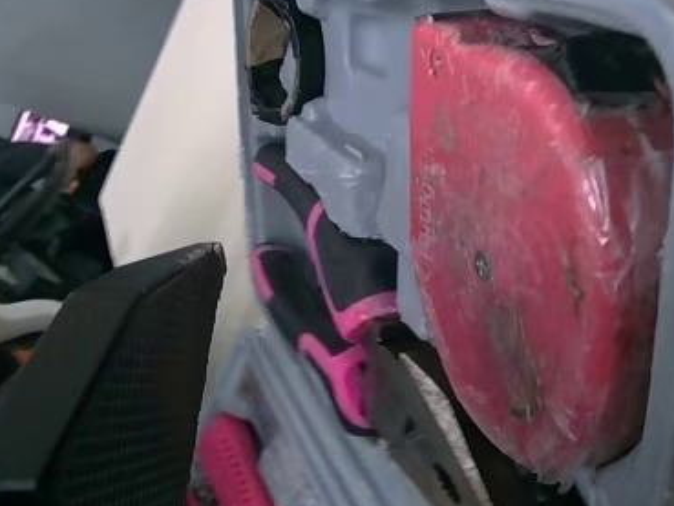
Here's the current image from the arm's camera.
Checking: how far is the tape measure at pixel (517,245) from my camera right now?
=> 80 millimeters
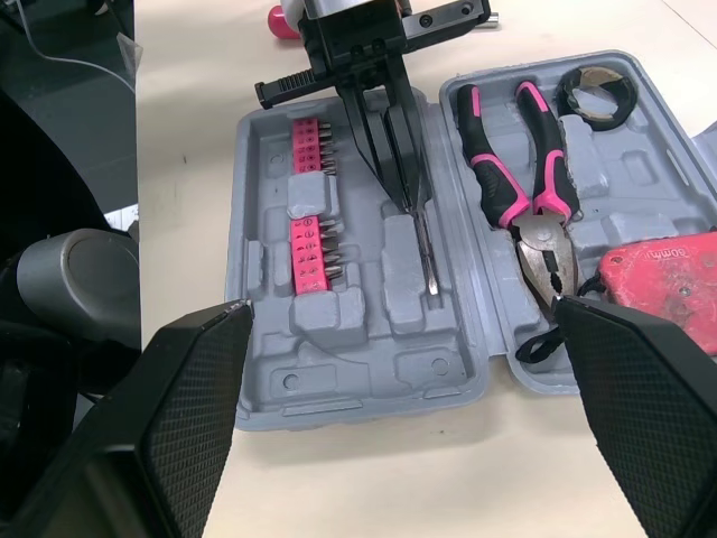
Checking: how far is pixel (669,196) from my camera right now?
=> 225 millimeters
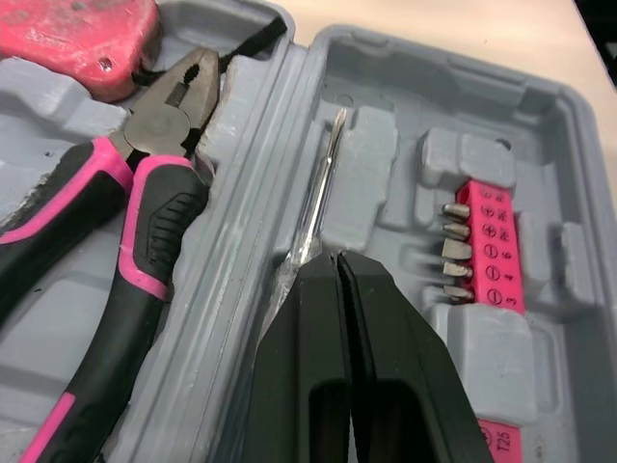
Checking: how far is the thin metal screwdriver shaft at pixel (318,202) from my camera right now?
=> 126 millimeters
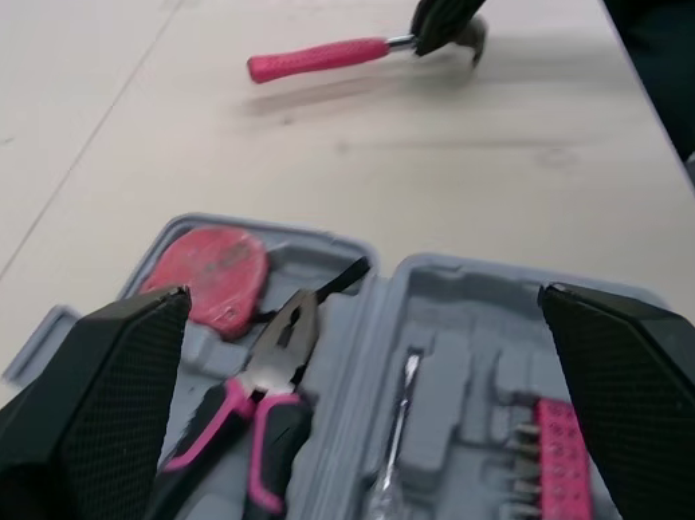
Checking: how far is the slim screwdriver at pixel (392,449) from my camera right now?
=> 204 millimeters
